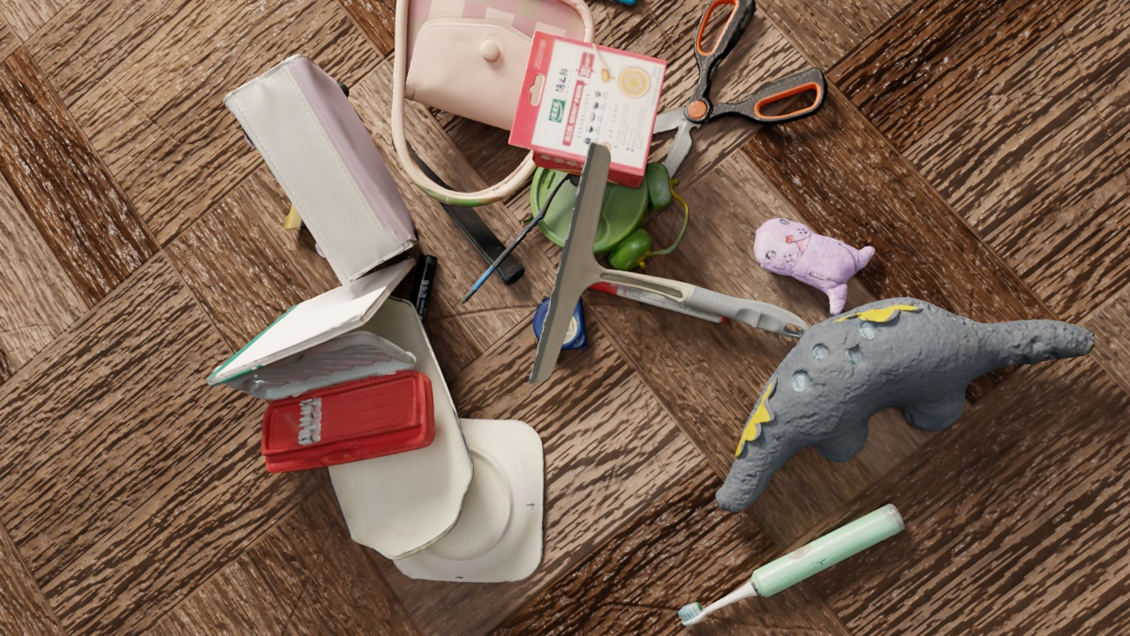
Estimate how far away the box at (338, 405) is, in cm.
76.2
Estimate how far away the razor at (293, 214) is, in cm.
87.5
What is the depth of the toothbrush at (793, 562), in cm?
75.2
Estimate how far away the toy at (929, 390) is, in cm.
72.9
